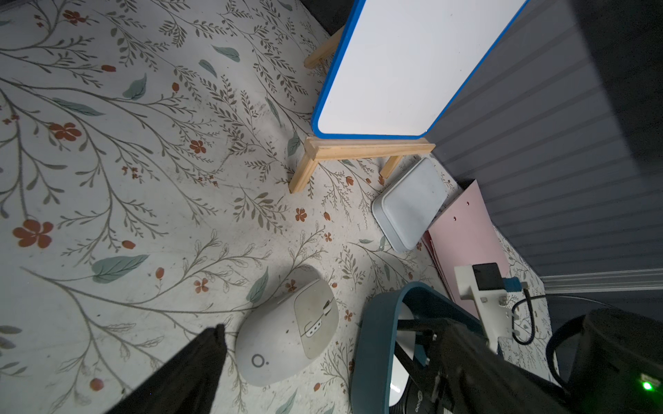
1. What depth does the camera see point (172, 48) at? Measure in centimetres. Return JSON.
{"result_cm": 25.0}
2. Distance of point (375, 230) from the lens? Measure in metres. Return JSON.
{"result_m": 0.355}
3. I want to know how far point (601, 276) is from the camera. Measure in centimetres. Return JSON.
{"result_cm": 67.8}
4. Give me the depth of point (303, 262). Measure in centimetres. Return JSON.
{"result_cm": 26.9}
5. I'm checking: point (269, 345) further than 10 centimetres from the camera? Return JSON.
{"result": true}
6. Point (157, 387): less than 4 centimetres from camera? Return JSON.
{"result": false}
